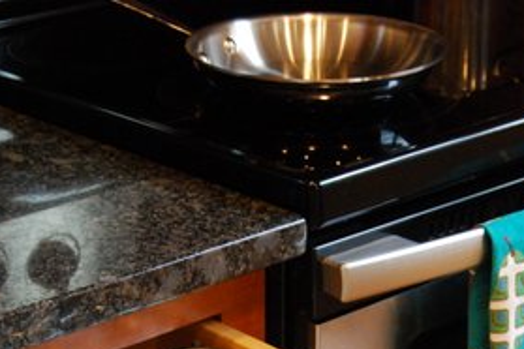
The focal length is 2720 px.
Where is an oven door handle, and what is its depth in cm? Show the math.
Pixel: (399, 263)
Opposite edges: (323, 280), (483, 246)
Apparent span = √((483 − 323)² + (280 − 246)²) = 164 px
True span ≈ 11.5 cm
Depth = focal length × true span / apparent span = 2720 × 11.5 / 164 = 190.7 cm
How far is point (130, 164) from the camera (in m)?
2.02
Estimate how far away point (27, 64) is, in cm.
221.1
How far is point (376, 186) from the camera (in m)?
1.94
